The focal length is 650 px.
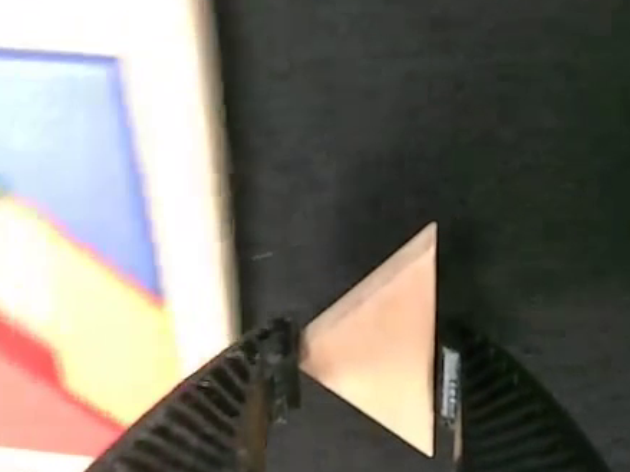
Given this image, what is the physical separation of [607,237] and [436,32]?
0.052 m

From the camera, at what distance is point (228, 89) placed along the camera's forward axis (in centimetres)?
11.5

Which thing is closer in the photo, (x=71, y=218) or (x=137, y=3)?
(x=137, y=3)

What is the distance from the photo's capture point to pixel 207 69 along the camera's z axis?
0.106 metres

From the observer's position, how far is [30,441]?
15.8 cm

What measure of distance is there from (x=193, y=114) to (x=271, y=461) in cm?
10.1

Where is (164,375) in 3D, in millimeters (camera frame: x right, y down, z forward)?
(-33, 30, 143)

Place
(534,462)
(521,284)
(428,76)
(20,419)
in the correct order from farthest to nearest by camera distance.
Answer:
(20,419), (521,284), (428,76), (534,462)

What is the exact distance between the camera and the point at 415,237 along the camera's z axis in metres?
0.123

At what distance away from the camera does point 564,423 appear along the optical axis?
0.096m

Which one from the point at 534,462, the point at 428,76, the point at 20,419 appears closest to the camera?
the point at 534,462

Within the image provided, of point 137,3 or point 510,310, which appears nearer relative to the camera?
point 137,3

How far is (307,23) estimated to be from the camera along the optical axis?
10.7 centimetres

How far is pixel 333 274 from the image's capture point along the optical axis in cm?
13.5

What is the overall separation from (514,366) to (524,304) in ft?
0.088

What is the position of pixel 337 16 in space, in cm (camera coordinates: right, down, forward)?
(0.4, -3.5, 10.6)

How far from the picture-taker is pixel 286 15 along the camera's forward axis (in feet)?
0.350

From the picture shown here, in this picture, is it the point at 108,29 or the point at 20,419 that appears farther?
the point at 20,419

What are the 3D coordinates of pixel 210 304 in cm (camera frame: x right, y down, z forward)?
(-2.1, 1.4, 13.1)

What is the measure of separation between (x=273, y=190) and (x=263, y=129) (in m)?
0.012

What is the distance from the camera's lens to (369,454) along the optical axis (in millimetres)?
165

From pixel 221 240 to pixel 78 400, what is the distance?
0.058 meters

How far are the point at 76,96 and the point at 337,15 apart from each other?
4.4cm
